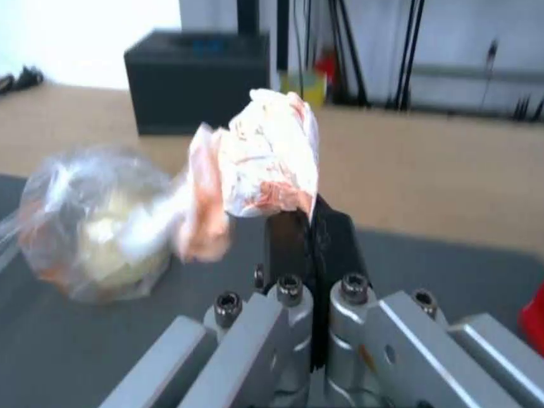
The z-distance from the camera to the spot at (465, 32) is 91.1 inches.
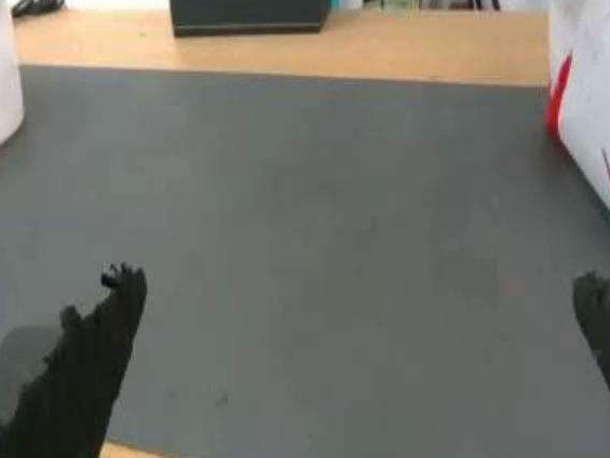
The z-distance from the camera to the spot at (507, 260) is 12.1 inches.
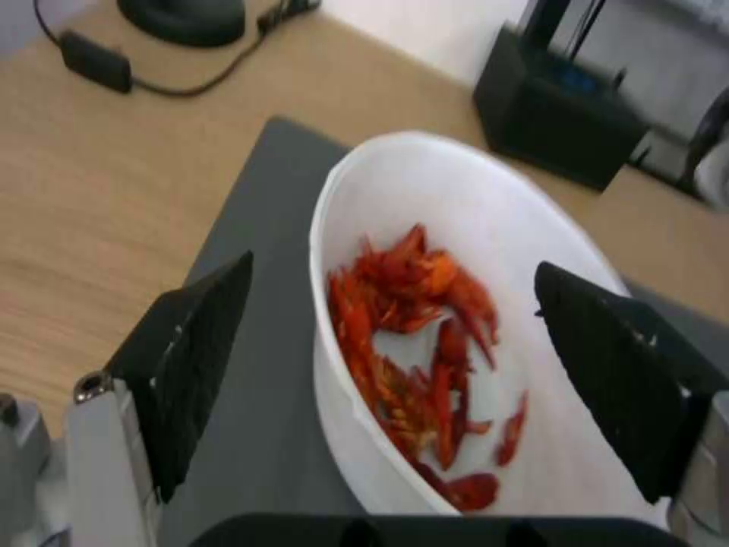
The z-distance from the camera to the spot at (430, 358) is 11.4 inches.
